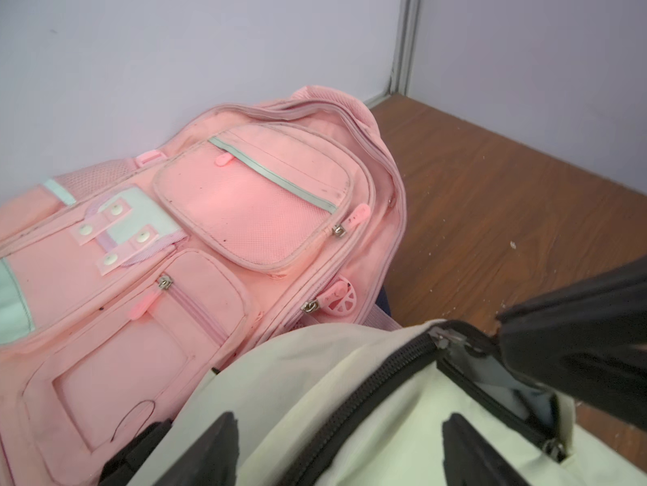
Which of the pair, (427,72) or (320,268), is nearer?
(320,268)

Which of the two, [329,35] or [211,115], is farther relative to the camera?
[329,35]

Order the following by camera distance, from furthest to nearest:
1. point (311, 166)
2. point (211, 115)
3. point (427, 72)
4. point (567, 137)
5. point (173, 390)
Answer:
point (427, 72)
point (567, 137)
point (211, 115)
point (311, 166)
point (173, 390)

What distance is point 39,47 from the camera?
263mm

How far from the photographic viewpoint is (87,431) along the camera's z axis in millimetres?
183

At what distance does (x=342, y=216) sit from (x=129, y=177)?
25.0 centimetres

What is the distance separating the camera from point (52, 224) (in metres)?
0.282

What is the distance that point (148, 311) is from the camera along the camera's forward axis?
0.226 metres

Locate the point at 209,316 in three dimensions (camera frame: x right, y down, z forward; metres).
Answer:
(-0.088, 0.054, 0.216)

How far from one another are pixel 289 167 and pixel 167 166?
0.145 metres

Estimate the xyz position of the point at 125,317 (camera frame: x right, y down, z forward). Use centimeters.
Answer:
(-15.6, 5.6, 22.3)

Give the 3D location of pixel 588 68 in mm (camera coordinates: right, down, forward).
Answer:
(376, -232, 367)

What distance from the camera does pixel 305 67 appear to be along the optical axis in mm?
433

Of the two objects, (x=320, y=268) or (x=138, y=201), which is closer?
(x=320, y=268)

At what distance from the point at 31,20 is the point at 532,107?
0.630m

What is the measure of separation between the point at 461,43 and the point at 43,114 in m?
0.588

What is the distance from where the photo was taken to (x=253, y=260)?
236 millimetres

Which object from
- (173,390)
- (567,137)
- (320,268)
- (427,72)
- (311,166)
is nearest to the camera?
(173,390)

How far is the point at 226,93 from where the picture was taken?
0.381m

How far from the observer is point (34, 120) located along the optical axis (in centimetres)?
28.4

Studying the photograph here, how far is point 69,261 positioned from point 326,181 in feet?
0.795

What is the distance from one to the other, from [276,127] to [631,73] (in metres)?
0.469

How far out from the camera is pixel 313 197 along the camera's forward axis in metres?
0.264
